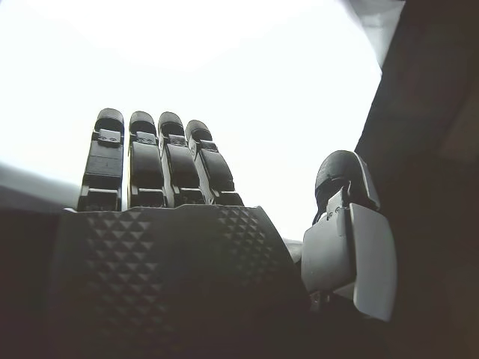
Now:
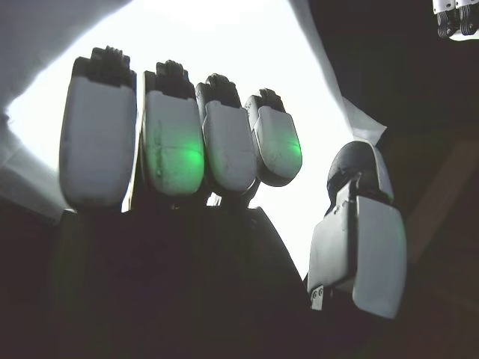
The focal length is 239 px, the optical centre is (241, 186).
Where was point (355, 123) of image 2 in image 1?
[363, 13]
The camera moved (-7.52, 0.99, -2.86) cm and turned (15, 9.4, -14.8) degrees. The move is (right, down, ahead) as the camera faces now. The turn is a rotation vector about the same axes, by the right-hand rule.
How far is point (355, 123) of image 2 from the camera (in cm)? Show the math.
Same point in image 1: (363, 13)
Lens distortion: too large to triangulate
Estimated depth ≈ 75.9 cm
